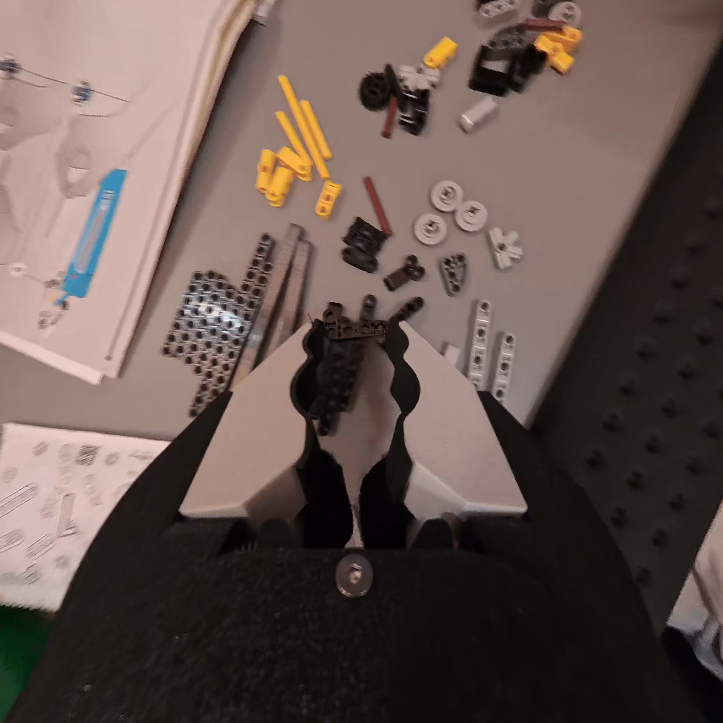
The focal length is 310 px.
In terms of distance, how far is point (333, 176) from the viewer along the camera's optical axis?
0.636ft

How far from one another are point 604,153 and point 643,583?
0.24 metres

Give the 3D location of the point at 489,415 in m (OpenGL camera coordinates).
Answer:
(0.036, -0.015, -0.087)

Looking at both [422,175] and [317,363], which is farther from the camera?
[422,175]

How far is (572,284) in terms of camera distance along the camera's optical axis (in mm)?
188

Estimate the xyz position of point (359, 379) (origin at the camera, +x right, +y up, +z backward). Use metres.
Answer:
(-0.001, -0.011, -0.188)

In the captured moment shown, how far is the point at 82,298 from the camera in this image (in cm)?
19.0

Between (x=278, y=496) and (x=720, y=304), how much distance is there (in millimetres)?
238

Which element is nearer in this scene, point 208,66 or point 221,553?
point 221,553

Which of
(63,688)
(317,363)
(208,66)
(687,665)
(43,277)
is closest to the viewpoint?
(63,688)

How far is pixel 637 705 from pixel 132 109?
29.6 cm

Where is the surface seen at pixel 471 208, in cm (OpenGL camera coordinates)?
(6.6, 9.2, -18.5)

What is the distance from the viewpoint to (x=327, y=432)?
0.598ft

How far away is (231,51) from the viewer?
0.20 m

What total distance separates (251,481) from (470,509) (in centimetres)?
4.7

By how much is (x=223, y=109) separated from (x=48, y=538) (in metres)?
0.28

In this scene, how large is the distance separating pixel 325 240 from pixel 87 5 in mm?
203

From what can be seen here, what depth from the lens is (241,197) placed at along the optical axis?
194mm

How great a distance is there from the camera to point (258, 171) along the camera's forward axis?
7.66 inches

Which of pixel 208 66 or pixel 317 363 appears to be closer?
pixel 317 363

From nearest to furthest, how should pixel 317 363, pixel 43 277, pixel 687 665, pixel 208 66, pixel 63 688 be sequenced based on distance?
pixel 63 688 → pixel 317 363 → pixel 208 66 → pixel 43 277 → pixel 687 665

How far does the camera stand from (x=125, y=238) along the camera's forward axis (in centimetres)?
18.7

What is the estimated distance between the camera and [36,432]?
0.18 meters
